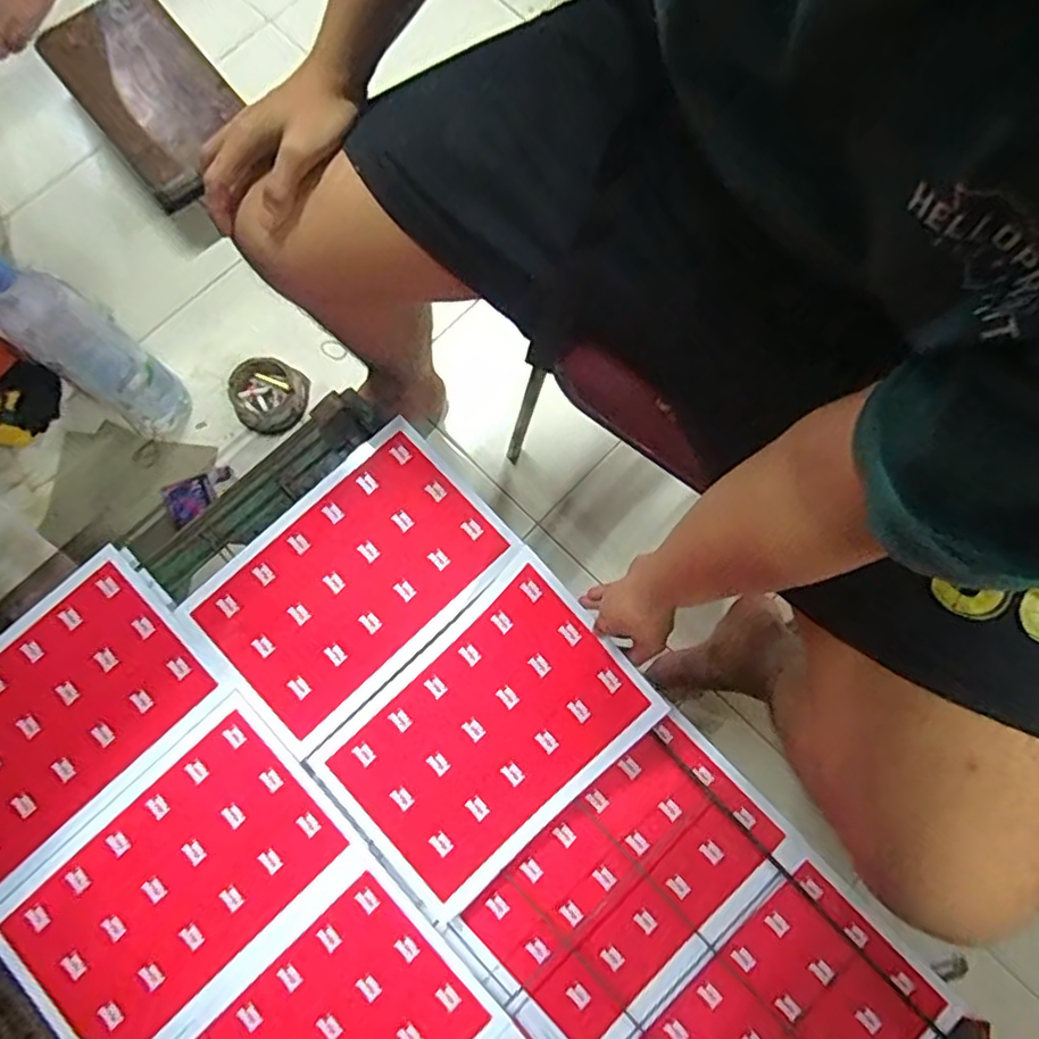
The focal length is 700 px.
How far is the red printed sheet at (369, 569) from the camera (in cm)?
75.7
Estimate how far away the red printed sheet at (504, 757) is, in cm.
70.8
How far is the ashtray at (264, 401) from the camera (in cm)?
97.6
